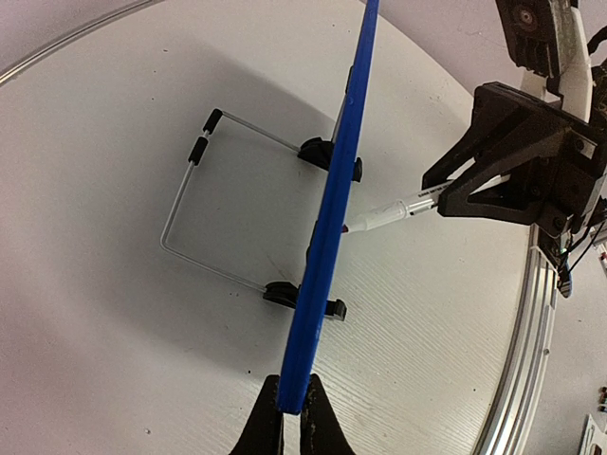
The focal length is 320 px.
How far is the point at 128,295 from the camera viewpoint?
231 millimetres

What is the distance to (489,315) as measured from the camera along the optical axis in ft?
1.21

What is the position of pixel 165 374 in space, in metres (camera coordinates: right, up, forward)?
(-0.101, -0.119, 0.219)

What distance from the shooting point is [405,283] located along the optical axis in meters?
0.33

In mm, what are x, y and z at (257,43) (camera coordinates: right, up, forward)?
(-52, 246, 397)

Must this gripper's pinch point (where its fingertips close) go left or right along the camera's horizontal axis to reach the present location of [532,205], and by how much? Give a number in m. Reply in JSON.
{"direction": "right", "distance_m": 0.142}

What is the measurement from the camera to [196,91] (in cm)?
32.9

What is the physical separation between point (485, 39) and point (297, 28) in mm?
394

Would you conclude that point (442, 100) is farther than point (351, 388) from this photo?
Yes

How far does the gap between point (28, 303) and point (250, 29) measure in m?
0.43

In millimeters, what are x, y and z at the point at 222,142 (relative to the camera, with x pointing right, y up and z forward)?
(-74, 80, 316)

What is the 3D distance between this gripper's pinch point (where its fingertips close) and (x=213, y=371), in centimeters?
16.9

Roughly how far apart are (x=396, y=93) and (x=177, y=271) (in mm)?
414

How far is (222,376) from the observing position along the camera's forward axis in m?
0.23

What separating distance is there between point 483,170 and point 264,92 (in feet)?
0.94

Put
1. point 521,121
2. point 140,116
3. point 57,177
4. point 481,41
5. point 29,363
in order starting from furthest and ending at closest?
1. point 481,41
2. point 140,116
3. point 57,177
4. point 29,363
5. point 521,121

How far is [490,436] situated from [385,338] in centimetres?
21.9

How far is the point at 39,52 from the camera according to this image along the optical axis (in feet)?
0.90

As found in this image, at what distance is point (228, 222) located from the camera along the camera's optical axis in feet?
0.94

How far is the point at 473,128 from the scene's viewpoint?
16.0 centimetres

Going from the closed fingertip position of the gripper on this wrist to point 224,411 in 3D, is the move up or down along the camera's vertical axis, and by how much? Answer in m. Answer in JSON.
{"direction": "down", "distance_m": 0.100}

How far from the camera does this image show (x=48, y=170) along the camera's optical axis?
23.9 cm

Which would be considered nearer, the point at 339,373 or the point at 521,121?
the point at 521,121

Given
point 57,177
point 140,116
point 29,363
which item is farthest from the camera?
point 140,116

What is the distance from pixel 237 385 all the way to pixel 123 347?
0.315ft

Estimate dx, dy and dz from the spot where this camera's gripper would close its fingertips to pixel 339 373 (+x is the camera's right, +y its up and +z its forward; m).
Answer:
(0.039, -0.086, 0.176)

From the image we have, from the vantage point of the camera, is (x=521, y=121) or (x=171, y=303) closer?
(x=521, y=121)
